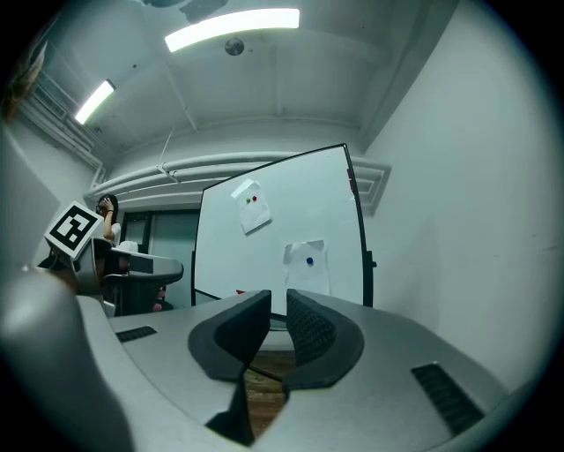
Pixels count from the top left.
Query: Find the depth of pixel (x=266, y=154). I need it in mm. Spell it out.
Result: One thousand one hundred eighty-seven millimetres
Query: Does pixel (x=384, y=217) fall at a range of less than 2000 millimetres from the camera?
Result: Yes
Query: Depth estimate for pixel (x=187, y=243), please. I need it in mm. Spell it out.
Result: One thousand nine hundred eighteen millimetres
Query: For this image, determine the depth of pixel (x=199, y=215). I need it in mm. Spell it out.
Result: One thousand sixty-six millimetres
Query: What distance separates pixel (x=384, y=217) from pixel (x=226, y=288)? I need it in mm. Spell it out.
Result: One thousand seven hundred ninety-nine millimetres
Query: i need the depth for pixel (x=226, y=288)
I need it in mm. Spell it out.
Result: Seven hundred sixty-four millimetres
